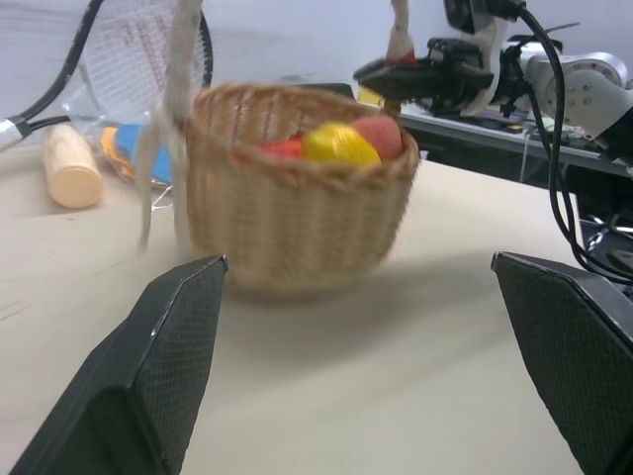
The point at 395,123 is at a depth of 32 cm.
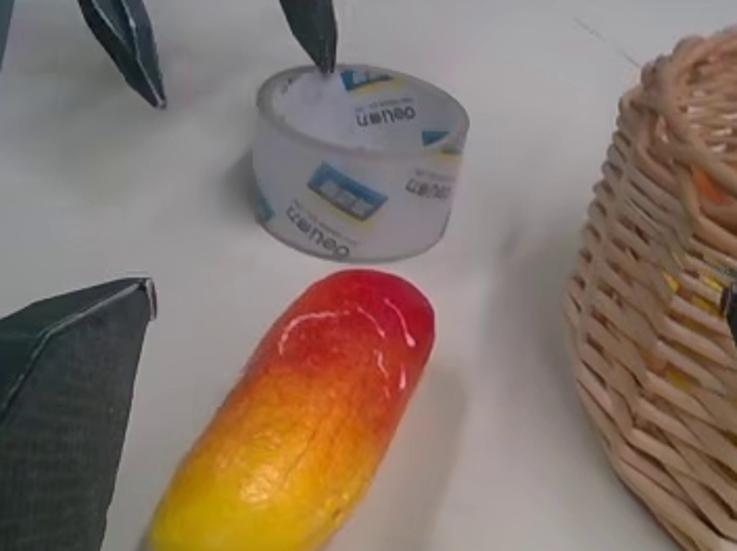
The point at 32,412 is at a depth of 7 cm.
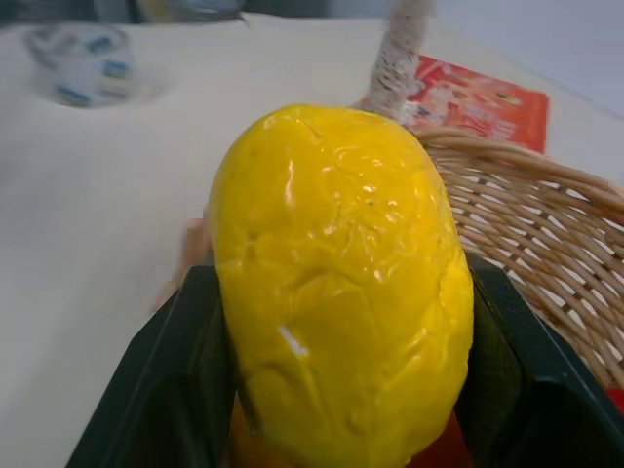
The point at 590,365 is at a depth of 19 cm.
